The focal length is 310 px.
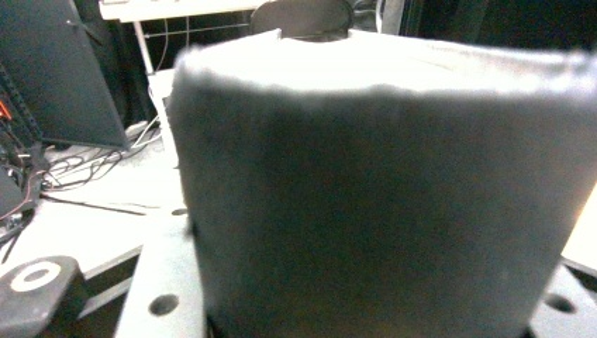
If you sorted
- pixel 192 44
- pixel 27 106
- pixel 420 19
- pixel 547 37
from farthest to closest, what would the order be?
pixel 192 44, pixel 27 106, pixel 420 19, pixel 547 37

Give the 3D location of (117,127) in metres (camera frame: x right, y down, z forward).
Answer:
(-0.837, -0.194, 1.406)

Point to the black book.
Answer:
[380,211]

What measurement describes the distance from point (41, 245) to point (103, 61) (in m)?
0.860

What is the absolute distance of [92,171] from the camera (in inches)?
60.39

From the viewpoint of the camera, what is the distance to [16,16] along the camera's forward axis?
119.0 centimetres

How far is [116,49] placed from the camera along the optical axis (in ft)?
5.034

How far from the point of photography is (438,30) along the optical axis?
1.246 metres

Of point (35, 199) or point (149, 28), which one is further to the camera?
point (149, 28)

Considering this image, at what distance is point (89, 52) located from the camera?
3.995ft

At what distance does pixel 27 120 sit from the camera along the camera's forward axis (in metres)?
1.476

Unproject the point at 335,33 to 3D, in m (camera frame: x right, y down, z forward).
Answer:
(0.168, -0.613, 1.371)

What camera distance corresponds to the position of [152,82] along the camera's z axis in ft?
5.312

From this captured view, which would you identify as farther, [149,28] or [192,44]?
[192,44]

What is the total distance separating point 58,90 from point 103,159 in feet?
1.279

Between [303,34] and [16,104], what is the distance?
138.5 cm

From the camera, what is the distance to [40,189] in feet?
4.402

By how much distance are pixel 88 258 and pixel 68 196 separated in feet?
1.497

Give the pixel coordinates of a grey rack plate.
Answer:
(159, 282)
